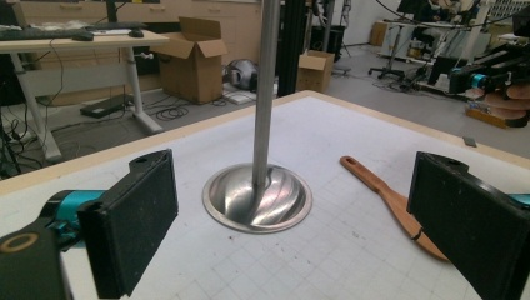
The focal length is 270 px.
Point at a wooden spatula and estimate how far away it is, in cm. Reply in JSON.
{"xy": [396, 201], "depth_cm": 36.4}
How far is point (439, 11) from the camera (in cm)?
349.1
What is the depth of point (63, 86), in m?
1.71
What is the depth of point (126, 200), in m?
0.07
